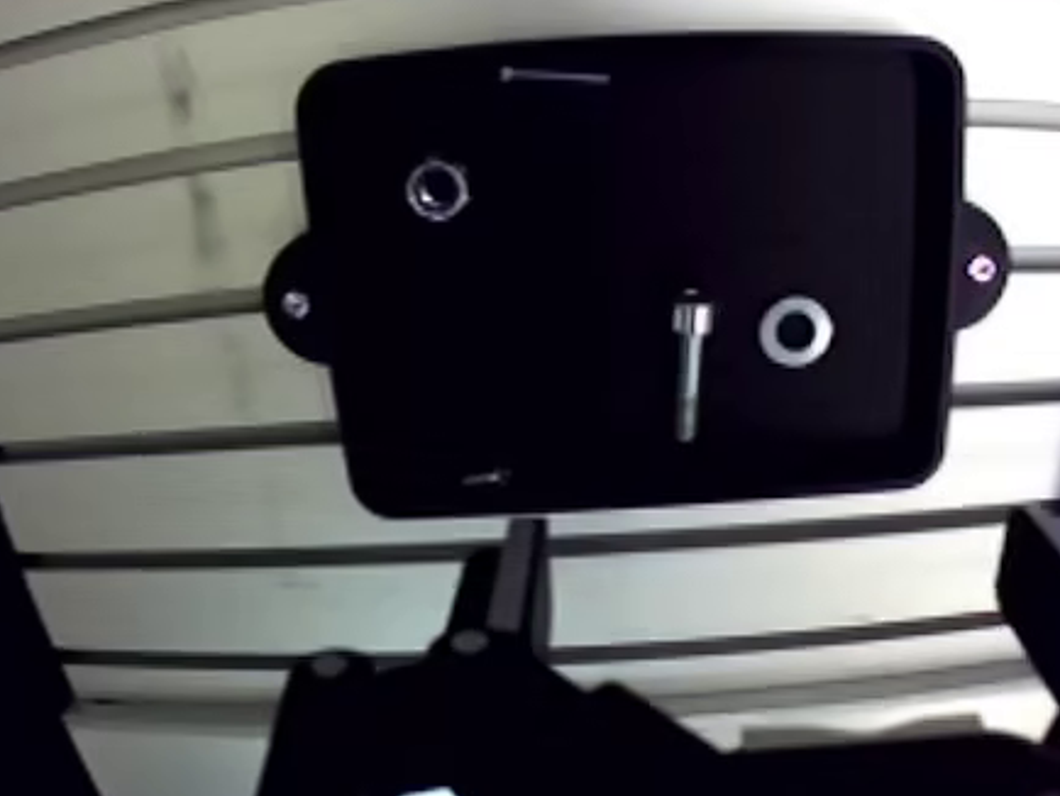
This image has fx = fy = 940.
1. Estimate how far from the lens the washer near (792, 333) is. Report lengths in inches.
roughly 11.8 in
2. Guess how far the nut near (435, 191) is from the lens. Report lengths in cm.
roughly 27.3 cm
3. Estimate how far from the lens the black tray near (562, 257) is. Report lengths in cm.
roughly 28.7 cm
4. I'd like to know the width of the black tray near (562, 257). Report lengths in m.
roughly 0.151 m
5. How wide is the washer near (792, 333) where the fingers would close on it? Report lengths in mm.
roughly 23 mm
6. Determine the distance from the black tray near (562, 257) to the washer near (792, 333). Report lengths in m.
roughly 0.078 m
